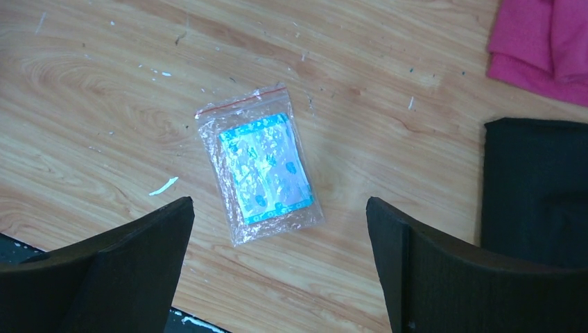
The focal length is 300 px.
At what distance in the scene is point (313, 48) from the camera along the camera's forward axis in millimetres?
269

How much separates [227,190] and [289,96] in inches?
4.13

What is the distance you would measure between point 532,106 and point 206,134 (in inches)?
11.59

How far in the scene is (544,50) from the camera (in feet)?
0.79

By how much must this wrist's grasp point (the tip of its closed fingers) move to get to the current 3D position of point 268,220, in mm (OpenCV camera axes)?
(-15, 33, 131)

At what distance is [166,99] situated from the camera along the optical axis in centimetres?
28.0

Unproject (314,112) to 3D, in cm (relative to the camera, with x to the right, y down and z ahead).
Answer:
(2.1, -4.8, 27.3)

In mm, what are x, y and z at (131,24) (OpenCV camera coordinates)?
(-150, -132, 277)

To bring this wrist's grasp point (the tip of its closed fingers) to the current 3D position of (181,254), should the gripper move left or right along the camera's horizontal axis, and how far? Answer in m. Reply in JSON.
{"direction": "left", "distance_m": 0.043}

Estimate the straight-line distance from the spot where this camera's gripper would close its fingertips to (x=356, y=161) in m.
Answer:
0.14

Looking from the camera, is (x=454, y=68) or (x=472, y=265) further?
(x=454, y=68)

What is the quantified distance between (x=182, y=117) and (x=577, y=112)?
35.5 centimetres

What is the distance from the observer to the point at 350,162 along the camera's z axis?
0.900 feet

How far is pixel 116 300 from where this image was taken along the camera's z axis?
84mm

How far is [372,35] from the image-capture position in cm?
26.5

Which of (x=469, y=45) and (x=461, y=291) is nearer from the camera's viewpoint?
(x=461, y=291)

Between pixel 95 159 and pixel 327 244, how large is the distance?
239mm

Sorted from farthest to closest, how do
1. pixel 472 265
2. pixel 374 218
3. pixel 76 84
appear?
pixel 76 84 > pixel 374 218 > pixel 472 265

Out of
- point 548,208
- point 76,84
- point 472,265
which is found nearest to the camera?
point 472,265

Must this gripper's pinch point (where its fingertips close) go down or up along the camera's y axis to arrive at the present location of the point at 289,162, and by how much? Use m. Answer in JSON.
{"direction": "up", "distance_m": 0.022}

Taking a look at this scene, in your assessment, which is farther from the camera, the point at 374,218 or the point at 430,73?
the point at 430,73

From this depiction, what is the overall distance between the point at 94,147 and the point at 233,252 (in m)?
0.17

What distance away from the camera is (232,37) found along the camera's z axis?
273 millimetres

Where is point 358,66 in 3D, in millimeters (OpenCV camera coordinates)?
(60, -88, 268)

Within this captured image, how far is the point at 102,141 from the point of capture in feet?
0.94

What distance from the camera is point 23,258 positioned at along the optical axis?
0.983ft

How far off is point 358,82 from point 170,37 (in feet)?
0.59
